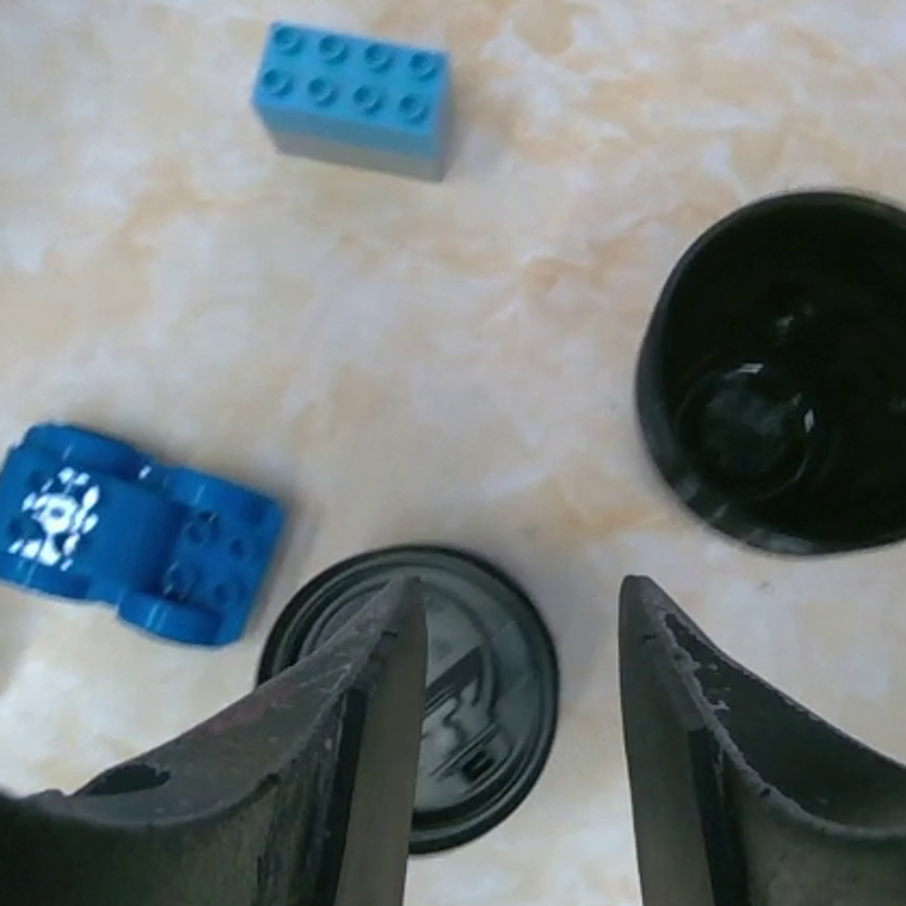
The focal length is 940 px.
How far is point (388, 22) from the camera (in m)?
0.369
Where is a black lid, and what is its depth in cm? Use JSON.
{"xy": [491, 664], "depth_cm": 28.7}
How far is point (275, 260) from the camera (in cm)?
35.3
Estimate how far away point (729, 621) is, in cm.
33.8
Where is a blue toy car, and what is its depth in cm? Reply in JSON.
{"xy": [111, 528], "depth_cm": 30.3}
